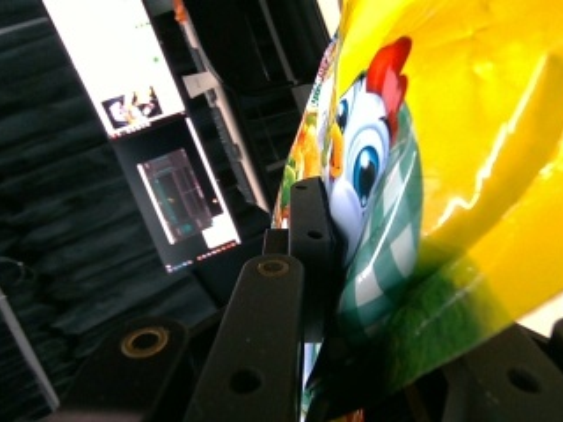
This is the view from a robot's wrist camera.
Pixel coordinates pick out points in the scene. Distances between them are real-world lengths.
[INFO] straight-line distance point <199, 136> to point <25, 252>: 1.44 m
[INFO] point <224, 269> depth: 2.03 m
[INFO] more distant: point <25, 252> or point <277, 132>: Point <25, 252>
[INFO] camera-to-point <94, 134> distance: 2.38 m
